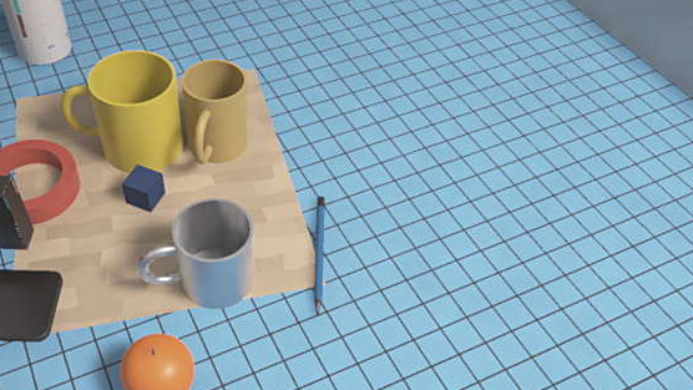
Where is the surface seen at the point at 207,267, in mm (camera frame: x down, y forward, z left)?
(63, 570, 121)

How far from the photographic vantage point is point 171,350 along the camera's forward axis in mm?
528

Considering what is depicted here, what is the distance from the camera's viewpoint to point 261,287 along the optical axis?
0.644m

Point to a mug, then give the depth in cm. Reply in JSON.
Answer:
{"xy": [135, 123], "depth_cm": 66.8}

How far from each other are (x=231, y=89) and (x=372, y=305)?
11.49 inches

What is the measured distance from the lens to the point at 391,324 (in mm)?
635

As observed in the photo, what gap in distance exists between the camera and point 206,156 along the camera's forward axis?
713mm

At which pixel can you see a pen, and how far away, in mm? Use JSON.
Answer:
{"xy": [319, 253], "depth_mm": 670}

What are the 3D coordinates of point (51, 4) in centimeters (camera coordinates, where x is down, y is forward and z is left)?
(-22.9, 77.7, 35.4)

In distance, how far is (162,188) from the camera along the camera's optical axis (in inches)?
27.50

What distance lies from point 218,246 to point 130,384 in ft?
0.602

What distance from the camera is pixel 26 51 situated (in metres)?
0.804

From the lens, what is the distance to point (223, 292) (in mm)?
603

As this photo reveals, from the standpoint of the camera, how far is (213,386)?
1.870 ft
